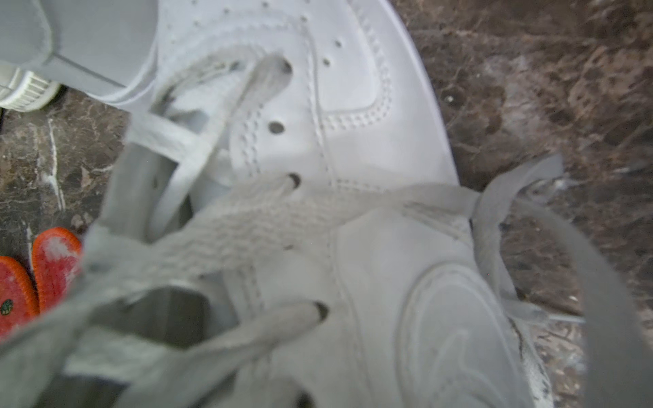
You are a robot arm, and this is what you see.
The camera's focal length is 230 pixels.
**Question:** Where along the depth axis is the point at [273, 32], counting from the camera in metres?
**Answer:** 0.064 m

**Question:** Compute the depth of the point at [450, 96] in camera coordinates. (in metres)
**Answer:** 0.106 m

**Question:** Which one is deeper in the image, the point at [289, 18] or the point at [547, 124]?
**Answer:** The point at [547, 124]

